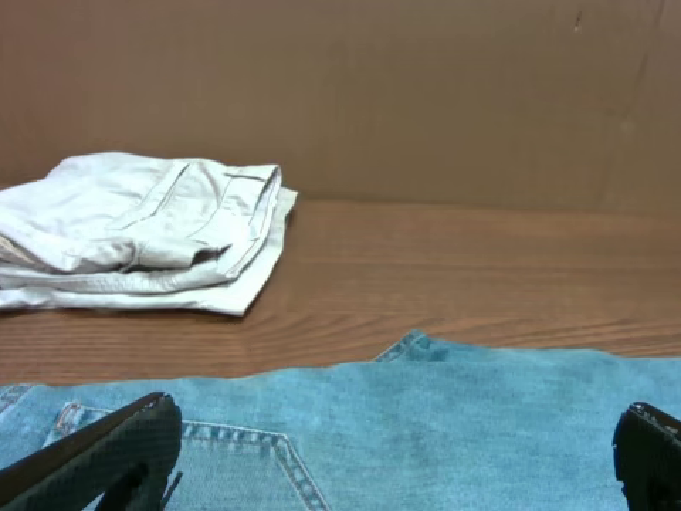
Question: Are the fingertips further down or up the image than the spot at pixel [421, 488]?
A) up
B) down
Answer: A

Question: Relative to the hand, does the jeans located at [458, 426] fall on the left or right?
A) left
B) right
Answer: B

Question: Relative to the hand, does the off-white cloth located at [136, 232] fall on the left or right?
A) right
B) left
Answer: B

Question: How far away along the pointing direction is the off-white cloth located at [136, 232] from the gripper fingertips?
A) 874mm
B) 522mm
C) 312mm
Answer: C

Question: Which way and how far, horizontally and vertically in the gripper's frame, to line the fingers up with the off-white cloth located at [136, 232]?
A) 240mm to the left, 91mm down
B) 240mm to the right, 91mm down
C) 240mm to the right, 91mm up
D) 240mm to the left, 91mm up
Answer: A

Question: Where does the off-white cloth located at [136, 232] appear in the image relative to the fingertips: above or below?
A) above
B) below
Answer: A

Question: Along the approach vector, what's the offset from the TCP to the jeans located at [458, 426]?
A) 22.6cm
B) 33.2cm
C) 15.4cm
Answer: C

